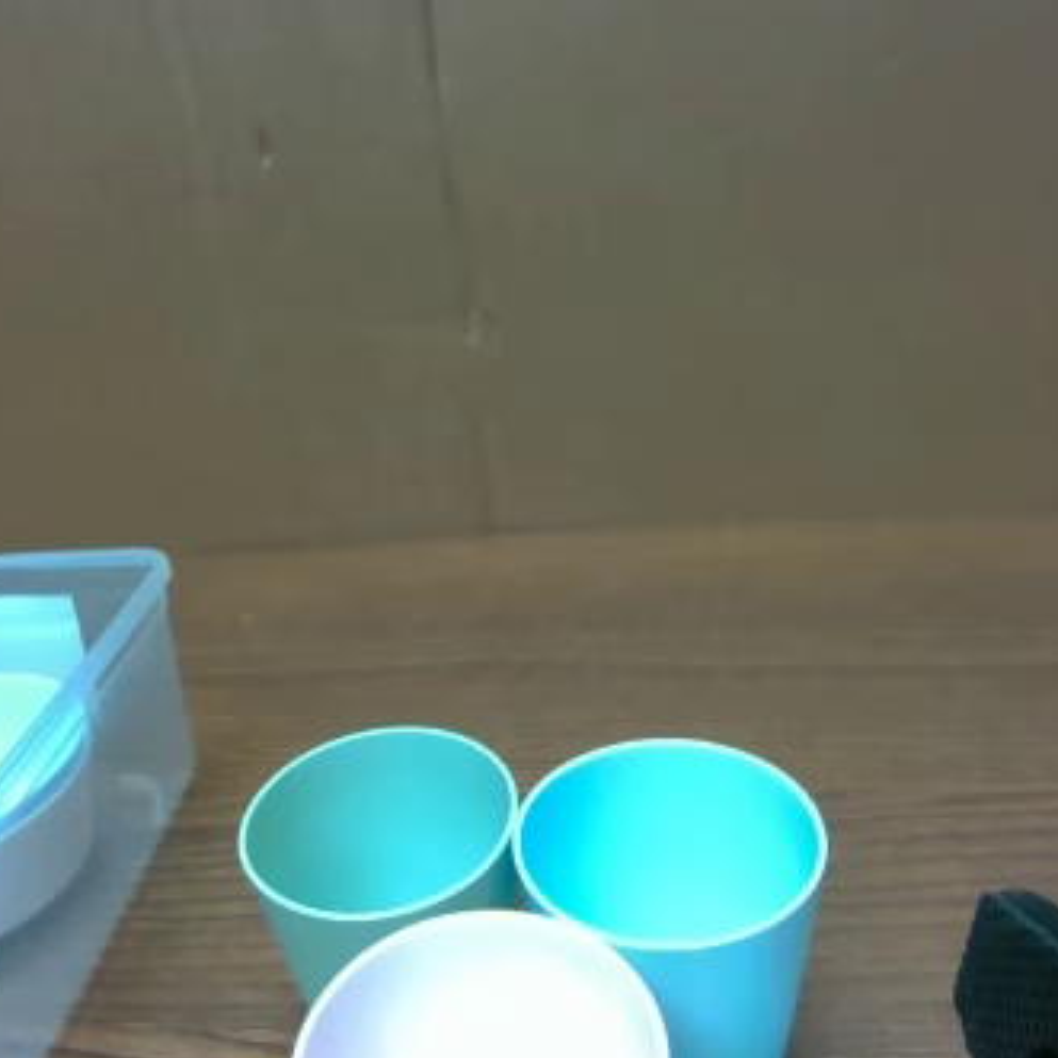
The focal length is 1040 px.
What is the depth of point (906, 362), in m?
0.55
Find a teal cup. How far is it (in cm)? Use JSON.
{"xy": [672, 832], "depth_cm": 29.5}
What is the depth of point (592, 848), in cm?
29.5
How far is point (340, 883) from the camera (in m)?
0.31
